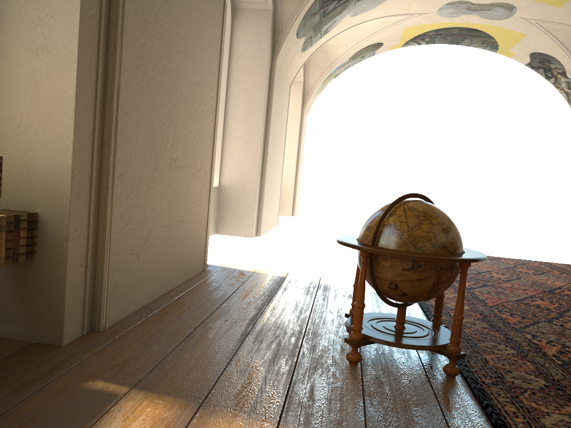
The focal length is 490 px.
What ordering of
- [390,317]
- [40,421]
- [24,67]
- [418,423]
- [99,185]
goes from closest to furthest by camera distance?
[40,421]
[418,423]
[24,67]
[99,185]
[390,317]

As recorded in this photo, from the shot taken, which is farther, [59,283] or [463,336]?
[463,336]

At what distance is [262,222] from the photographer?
12331mm

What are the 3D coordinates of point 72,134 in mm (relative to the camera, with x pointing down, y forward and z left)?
(-675, 3733, 1610)

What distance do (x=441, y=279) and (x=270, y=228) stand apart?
32.3 feet

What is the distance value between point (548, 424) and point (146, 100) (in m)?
4.22

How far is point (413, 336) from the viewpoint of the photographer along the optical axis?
13.7 ft

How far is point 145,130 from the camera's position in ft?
15.7

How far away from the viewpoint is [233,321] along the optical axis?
4.94 meters

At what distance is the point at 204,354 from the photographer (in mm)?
3980

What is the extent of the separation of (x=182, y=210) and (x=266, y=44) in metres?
6.54

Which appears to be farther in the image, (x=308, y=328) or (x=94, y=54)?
(x=308, y=328)

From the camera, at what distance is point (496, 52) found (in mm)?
19793

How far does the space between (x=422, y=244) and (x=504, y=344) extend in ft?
5.95

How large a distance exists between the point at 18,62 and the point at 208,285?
137 inches

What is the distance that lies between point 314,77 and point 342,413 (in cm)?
1722

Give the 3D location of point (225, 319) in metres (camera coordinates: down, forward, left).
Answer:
(0.96, 4.98, 0.60)

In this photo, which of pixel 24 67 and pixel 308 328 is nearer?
pixel 24 67

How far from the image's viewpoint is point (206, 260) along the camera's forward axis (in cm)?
778

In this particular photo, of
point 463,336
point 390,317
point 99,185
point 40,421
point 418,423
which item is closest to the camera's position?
point 40,421

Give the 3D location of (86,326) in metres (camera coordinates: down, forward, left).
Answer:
(0.87, 4.18, 1.69)

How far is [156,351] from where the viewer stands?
3.93 m

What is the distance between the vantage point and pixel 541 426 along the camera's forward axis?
10.5ft
